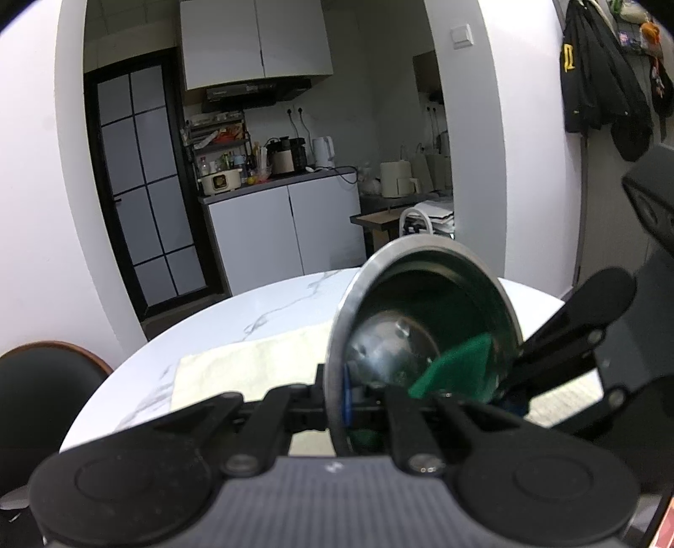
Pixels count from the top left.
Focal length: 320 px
Q1. Estimate how far from the lens the round white marble table located at (269, 307) is.
A1. 386mm.

Q2. Is the steel bowl located at (425, 312) or the pale cloth located at (248, 371) the nearer one?
A2. The steel bowl.

Q3. Can you measure the pale cloth located at (248, 371) to the steel bowl located at (425, 312)?
A3. 178mm.

Q4. The point at (371, 245) vs the point at (89, 213): is the first one farther from the camera? Yes or no?
A4. Yes.

Q5. Is the point at (303, 231) less than 1200mm away from where the picture was taken? Yes or no?
A5. No.

